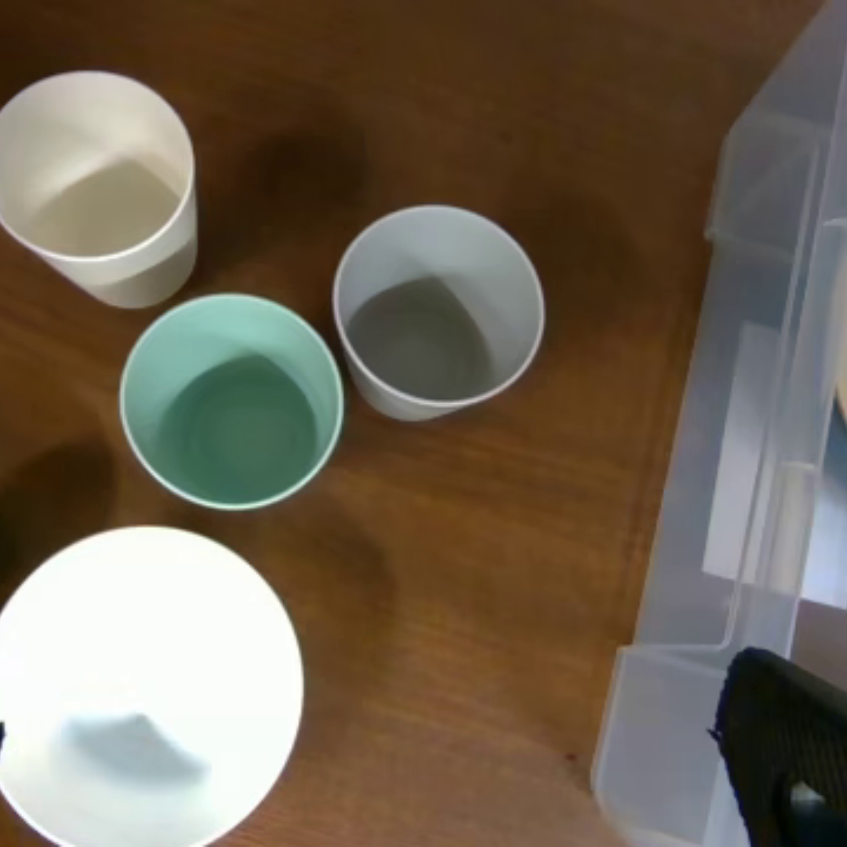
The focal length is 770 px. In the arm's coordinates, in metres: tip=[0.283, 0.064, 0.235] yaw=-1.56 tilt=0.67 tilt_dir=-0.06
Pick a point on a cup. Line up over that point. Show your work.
Cup: pixel (88, 154)
Where the gripper would land: (328, 619)
Error right in the picture ≈ -0.105 m
Error up in the picture ≈ 0.193 m
Picture right, in the arm's axes = (cos(yaw), sin(yaw)) = (cos(-1.56), sin(-1.56)) = (0.011, -1.000)
Picture up, in the arm's axes = (-sin(yaw), cos(yaw)) = (1.000, 0.011)
Move = error right × picture right + error up × picture up = -0.105 × (0.011, -1.000) + 0.193 × (1.000, 0.011) = (0.192, 0.107) m
New position = tip + move = (0.283, 0.064) + (0.192, 0.107) = (0.475, 0.171) m
Distance to move = √(0.192² + 0.107²) = 0.220 m
Already lined up (within 0.02 m)? 0.220 ≥ 0.02, so no
